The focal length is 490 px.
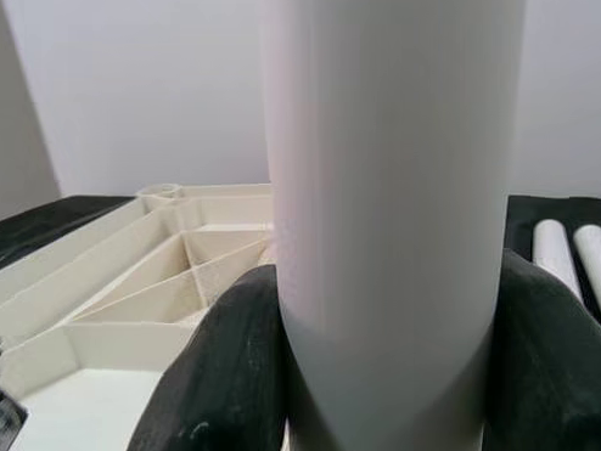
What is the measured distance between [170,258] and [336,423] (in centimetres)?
31.1

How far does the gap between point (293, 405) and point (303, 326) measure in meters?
0.015

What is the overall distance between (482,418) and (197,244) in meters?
0.326

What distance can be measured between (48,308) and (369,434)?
293 mm

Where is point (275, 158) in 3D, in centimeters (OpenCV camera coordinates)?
(-0.3, -0.9, 6.8)

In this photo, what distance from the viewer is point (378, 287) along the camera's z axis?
0.203ft

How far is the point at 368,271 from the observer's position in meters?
0.062

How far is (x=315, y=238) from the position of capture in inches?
2.54

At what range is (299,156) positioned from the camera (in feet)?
0.209

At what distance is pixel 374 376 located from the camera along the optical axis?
65 millimetres

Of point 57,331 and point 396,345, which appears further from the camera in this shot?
point 57,331

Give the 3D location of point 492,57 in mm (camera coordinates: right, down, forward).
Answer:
(23, -20, 58)

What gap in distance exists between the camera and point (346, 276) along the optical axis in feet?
0.207

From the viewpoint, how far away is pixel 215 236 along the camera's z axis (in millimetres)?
375

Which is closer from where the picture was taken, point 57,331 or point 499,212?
point 499,212

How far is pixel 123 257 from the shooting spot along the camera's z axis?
0.371 meters

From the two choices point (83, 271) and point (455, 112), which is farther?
point (83, 271)

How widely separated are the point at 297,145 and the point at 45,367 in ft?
0.884

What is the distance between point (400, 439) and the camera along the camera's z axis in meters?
0.068

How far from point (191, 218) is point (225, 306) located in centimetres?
36.3

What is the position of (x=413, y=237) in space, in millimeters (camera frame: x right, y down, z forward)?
(14, 1, 60)
